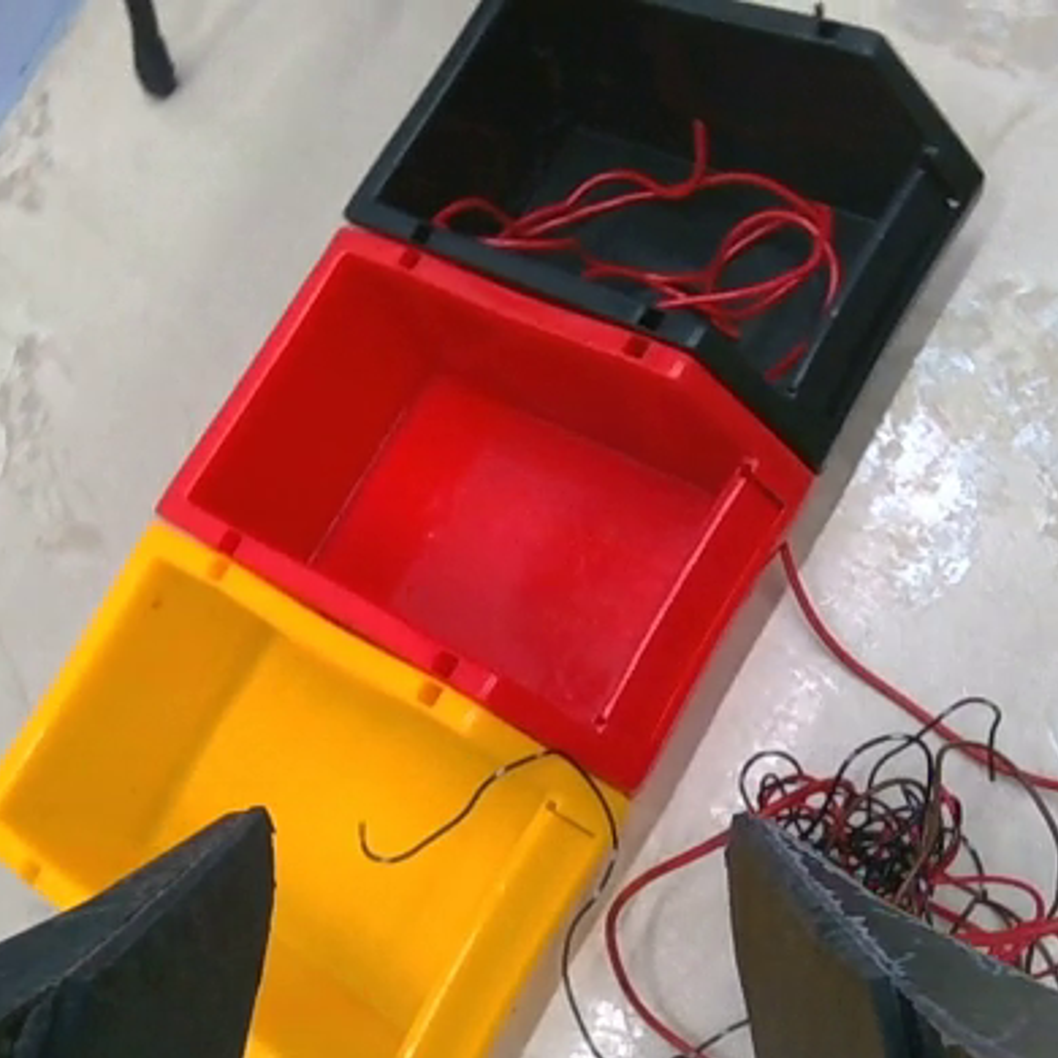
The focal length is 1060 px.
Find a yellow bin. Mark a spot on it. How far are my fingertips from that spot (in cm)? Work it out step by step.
Where the fingertips would meet: pixel (495, 834), depth ≈ 14.8 cm
Yellow bin: pixel (207, 698), depth ≈ 40.4 cm
Forward = object depth - fingertip depth = 40.4 - 14.8 = 25.6 cm
Right of the fingertips ≈ -12.4 cm
Down from the fingertips ≈ -1.0 cm
Straight-line distance = sqrt(forward^2 + right^2 + down^2) = sqrt(25.6^2 + (-12.4)^2 + (-1.0)^2) = 28.5 cm
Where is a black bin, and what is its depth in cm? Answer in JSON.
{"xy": [557, 93], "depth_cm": 41.6}
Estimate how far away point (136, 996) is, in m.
0.096
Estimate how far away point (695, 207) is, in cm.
41.2
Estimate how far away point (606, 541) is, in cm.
38.8
